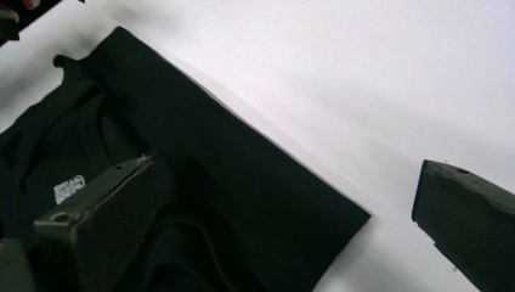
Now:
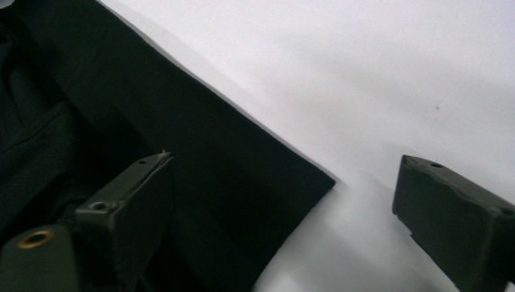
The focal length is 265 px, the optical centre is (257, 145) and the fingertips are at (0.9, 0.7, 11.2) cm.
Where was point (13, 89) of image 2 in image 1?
[104, 132]
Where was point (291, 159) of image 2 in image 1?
[334, 196]
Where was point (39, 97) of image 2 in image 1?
[126, 139]
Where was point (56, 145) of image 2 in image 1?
[160, 180]
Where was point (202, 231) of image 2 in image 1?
[266, 251]
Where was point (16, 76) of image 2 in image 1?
[106, 121]
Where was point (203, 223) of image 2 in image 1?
[267, 244]
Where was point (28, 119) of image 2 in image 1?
[117, 157]
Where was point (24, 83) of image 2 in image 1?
[113, 127]
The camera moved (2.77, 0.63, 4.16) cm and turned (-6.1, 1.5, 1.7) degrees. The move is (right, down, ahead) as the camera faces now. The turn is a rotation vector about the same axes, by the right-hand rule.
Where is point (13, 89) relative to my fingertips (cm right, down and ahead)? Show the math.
In image 1: (104, 132)
Lens distortion: small
With the camera's turn undone = (104, 132) rotated by (6.1, -1.5, -1.7) degrees = (92, 108)
Shift in x = 92 − 13 = 79 px
Pixels from centre = 92 − 257 = -165 px
Depth = (focal length × move right − pixels from centre × move ahead) ÷ shift = (265 × 2.77 − (-165) × 4.16) ÷ 79 = (734.05 − (-686.4)) ÷ 79 = 1420.45 ÷ 79 = 18.0 cm
Right of the camera ≈ -16.7 cm
Down from the camera ≈ -3.9 cm
Offset = (right, down, depth) − fingertips = (-16.7, -3.9, 18.0) − (0.9, 0.7, 11.2) = (-17.6, -4.6, 6.8) cm
Between the fingers? no
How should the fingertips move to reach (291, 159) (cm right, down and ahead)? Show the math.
In image 1: (334, 196)
Lens distortion: small
With the camera's turn undone = (334, 196) rotated by (6.1, -1.5, -1.7) degrees = (327, 165)
Shift in x = 327 − 291 = 36 px
Pixels from centre = 327 − 257 = 70 px
Depth = (focal length × move right − pixels from centre × move ahead) ÷ shift = (265 × 2.77 − 70 × 4.16) ÷ 36 = (734.05 − 291.2) ÷ 36 = 442.85 ÷ 36 = 12.3 cm
Right of the camera = (x − centre x) × depth ÷ focal length = (291 − 257) × 12.3 ÷ 265 = 1.6 cm
Down from the camera = (y − centre y) × depth ÷ focal length = (159 − 145) × 12.3 ÷ 265 = 0.6 cm
Offset = (right, down, depth) − fingertips = (1.6, 0.6, 12.3) − (0.9, 0.7, 11.2) = (0.7, -0.1, 1.1) cm
Between the fingers? maybe
